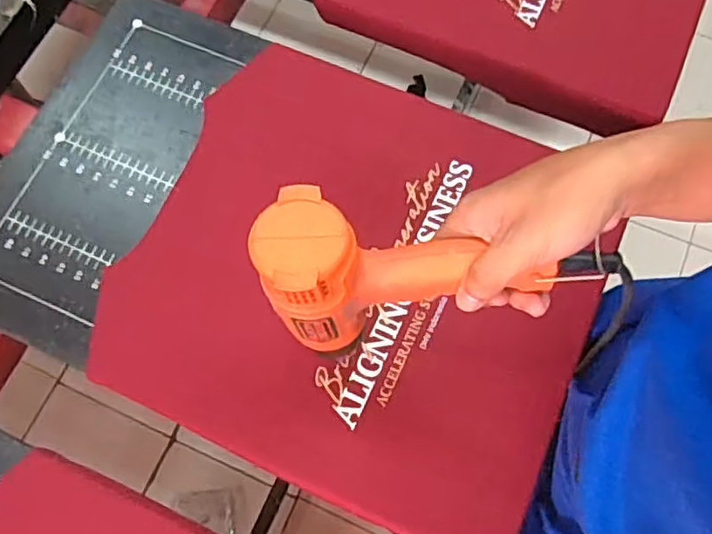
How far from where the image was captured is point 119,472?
132.7cm

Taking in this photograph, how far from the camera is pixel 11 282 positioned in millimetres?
590

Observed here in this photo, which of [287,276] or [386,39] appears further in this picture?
[386,39]

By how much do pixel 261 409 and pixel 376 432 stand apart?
10.4cm

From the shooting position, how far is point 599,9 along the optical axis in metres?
0.719

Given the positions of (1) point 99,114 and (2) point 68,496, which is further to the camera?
(1) point 99,114

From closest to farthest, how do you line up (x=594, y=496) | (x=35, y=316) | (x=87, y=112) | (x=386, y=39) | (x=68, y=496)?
(x=594, y=496) < (x=68, y=496) < (x=35, y=316) < (x=87, y=112) < (x=386, y=39)

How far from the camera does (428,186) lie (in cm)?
63.8

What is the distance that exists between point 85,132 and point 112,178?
0.062m

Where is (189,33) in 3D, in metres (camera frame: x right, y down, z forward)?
(-0.187, -0.261, 0.697)

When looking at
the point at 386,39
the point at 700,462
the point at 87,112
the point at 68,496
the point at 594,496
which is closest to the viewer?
the point at 700,462

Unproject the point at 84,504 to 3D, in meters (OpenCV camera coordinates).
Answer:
(-0.232, 0.203, 0.515)

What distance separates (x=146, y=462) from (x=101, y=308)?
0.892 metres

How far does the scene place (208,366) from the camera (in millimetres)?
561

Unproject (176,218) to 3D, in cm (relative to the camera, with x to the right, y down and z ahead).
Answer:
(-18.3, -4.9, 62.7)

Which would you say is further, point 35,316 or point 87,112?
point 87,112

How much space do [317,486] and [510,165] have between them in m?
0.368

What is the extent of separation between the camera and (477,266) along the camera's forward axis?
1.219ft

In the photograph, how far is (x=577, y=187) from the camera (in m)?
0.349

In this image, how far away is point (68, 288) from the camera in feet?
1.930

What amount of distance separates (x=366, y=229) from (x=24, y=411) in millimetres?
1037

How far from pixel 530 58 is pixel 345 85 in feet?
0.668

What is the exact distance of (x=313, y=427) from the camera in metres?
0.548
